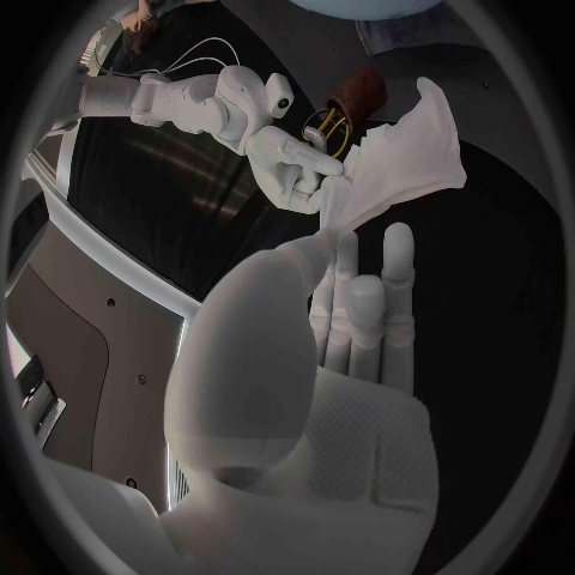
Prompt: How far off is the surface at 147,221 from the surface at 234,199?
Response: Somewhere around 0.662 meters.

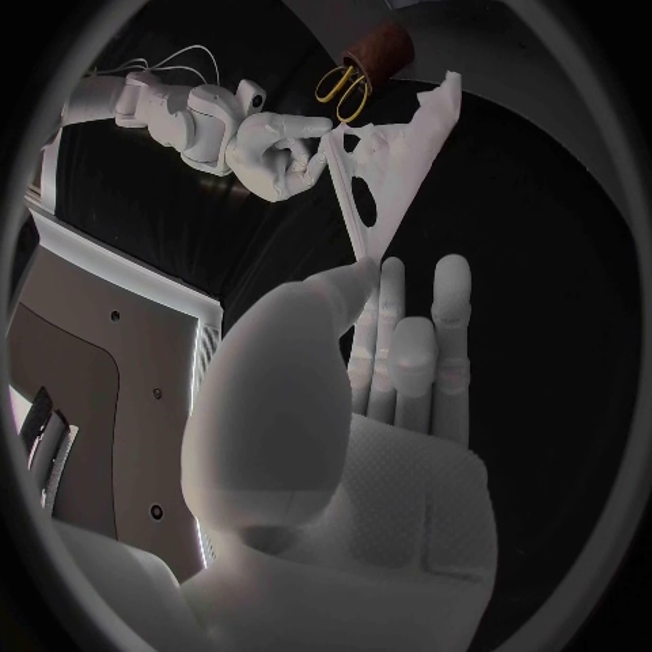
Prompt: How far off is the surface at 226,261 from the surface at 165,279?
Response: Somewhere around 0.502 meters.

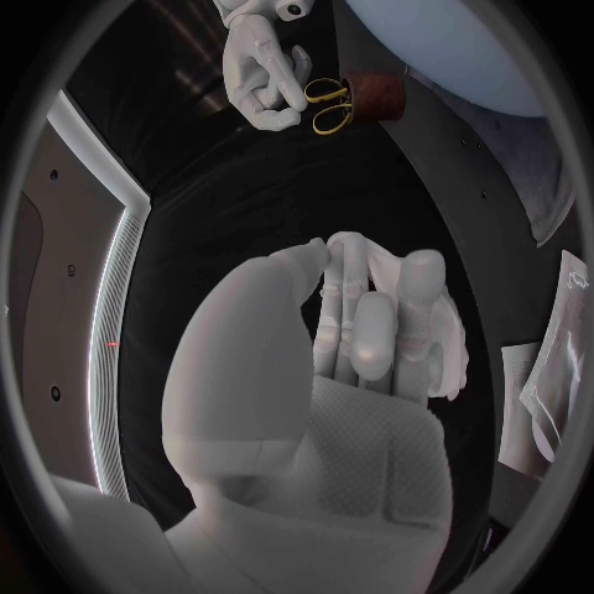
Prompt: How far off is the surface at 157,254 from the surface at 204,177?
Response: Somewhere around 0.495 meters.

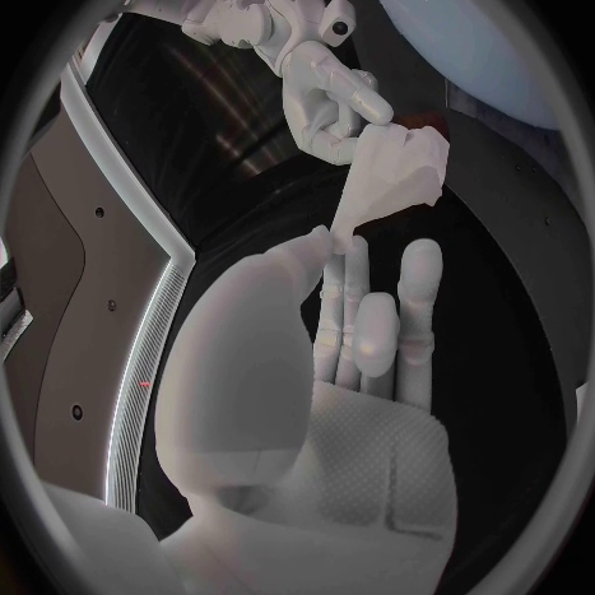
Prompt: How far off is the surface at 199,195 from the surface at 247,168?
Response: Somewhere around 0.411 meters.

